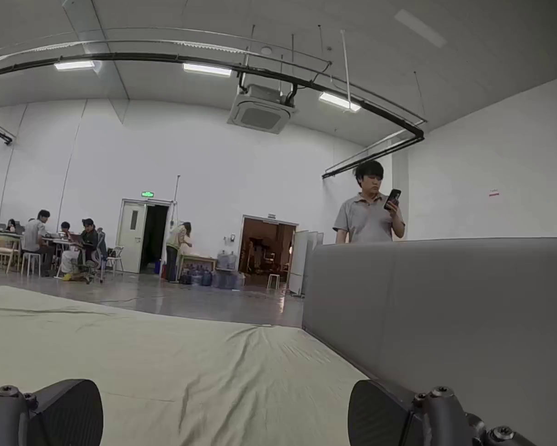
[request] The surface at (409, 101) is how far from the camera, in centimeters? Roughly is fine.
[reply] ~601 centimeters
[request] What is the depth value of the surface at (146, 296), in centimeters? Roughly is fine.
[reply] ~388 centimeters
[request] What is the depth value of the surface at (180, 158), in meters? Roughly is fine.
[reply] ~7.13 meters
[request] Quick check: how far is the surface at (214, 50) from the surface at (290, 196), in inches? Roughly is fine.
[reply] ~186 inches
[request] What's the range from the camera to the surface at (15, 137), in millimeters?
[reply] ~5277 millimeters
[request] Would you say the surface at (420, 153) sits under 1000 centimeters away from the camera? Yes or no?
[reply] yes
